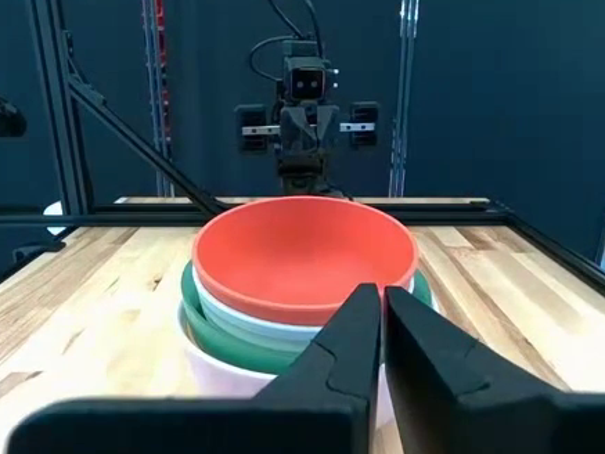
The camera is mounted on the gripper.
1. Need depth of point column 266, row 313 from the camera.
0.245 metres
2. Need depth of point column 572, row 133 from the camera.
1.383 metres
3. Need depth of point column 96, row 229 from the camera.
0.758 metres
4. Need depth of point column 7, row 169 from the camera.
1.333 metres
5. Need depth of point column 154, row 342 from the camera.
0.437 metres
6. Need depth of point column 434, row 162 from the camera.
1.397 metres
